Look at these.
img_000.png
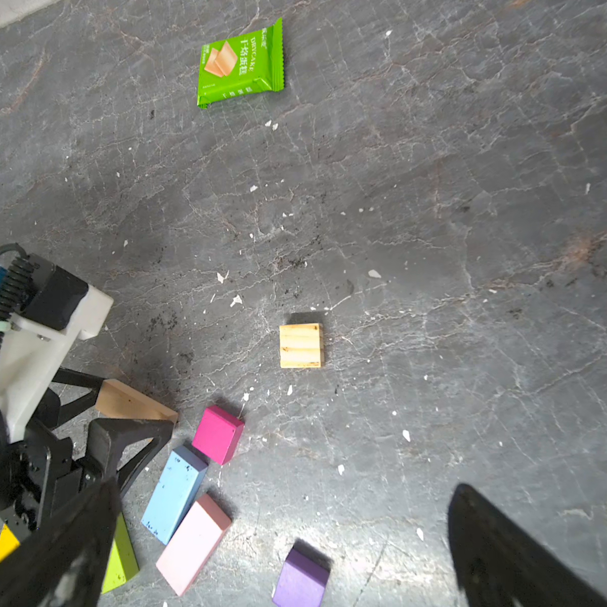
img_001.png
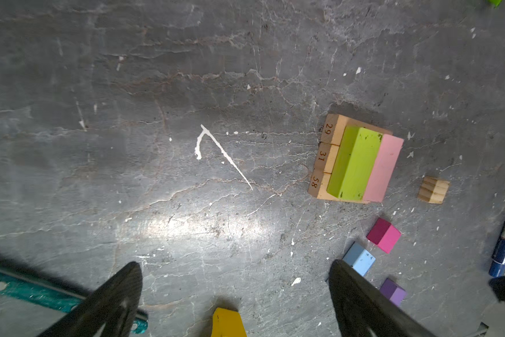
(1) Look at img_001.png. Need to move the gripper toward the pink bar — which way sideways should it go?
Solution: Right.
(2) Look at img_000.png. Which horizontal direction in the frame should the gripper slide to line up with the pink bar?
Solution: Left.
